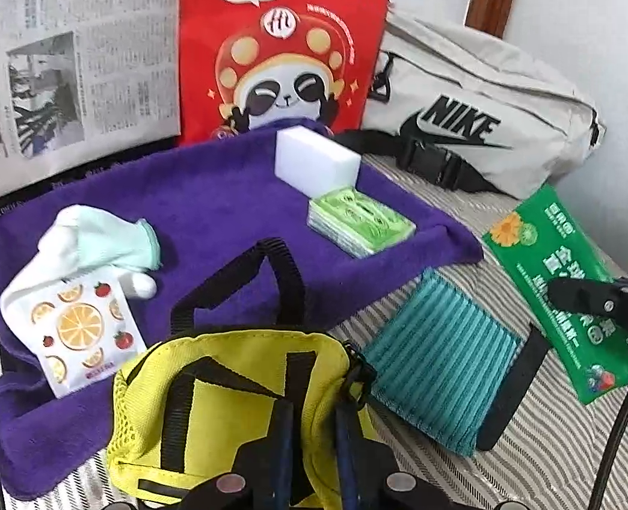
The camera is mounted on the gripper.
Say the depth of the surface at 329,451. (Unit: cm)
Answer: Approx. 10 centimetres
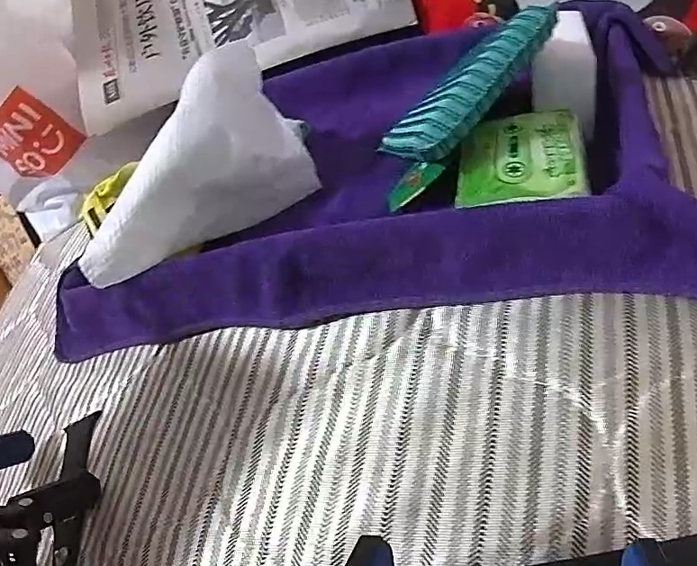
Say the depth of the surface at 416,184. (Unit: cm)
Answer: Approx. 26 centimetres
